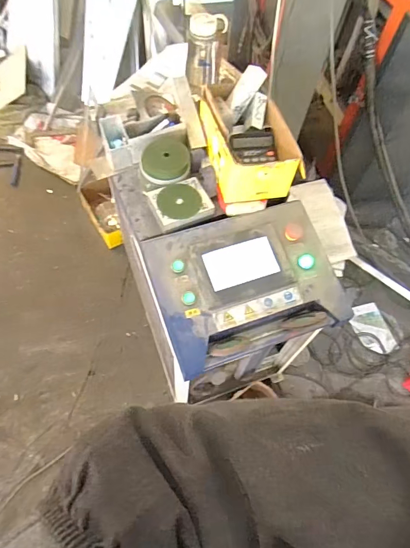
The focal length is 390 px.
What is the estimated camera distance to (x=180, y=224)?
842 millimetres

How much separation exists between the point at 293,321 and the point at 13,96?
174.9cm

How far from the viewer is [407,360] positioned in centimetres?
144.9

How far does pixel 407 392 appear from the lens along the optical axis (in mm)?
1378

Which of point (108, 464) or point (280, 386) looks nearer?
point (108, 464)

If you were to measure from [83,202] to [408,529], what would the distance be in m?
1.597

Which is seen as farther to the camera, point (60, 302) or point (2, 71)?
point (2, 71)

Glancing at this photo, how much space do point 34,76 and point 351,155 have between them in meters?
1.474

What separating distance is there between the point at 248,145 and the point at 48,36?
1.396 meters

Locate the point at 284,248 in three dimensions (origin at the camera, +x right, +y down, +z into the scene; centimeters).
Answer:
(17.5, -5.6, 84.5)

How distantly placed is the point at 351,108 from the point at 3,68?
1.618m

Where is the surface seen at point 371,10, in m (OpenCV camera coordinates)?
(0.506, -0.801, 1.173)

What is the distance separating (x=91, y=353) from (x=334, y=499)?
1317mm

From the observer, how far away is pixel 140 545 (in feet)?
0.502

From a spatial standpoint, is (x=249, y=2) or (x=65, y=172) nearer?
(x=249, y=2)

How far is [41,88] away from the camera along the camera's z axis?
1805 mm

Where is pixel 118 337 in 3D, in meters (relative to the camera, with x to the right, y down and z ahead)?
(-0.319, 0.232, 1.415)

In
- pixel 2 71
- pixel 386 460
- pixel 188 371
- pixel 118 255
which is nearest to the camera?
pixel 386 460

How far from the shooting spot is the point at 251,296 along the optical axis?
0.811 m

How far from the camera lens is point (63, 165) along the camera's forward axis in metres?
1.728

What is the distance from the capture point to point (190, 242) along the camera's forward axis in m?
0.828

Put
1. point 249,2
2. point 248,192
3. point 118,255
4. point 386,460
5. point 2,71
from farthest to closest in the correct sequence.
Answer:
1. point 2,71
2. point 118,255
3. point 249,2
4. point 248,192
5. point 386,460

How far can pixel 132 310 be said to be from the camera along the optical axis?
1473 mm
